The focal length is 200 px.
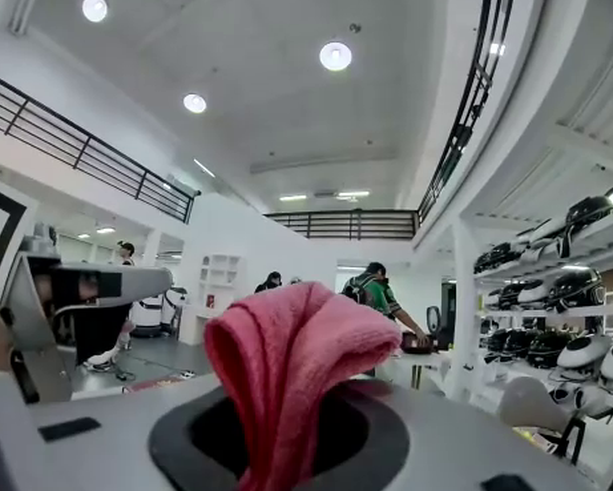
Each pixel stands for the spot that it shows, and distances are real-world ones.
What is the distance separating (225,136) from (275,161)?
1.67 m

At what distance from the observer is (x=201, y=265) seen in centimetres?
411.5

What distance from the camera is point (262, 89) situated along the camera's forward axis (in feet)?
11.95

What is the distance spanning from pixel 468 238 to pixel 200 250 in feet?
16.42

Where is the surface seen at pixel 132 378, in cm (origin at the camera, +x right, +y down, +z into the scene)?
(-190.3, 143.6, 143.7)

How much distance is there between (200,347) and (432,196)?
5412mm

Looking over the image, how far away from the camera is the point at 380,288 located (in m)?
1.75

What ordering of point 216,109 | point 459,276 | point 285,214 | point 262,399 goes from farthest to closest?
point 285,214 → point 216,109 → point 459,276 → point 262,399

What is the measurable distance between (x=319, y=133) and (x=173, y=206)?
4156mm

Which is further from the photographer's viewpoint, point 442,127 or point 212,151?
point 212,151

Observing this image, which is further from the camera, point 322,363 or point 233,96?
point 233,96

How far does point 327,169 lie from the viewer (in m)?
5.94

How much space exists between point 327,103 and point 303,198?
2.92m

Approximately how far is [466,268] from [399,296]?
2544mm

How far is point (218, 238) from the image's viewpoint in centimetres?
426.7

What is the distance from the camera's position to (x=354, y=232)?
508.2 centimetres

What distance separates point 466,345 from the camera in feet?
6.01

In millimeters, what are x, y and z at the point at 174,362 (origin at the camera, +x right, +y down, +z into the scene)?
(-1877, 1662, 2221)

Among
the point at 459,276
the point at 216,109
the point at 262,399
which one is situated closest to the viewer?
the point at 262,399

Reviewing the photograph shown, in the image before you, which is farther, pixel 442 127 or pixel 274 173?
pixel 274 173

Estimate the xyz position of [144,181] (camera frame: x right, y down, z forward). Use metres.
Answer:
(-3.635, -1.554, 3.672)

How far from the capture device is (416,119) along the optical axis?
3.77m

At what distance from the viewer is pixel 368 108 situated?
3997 mm
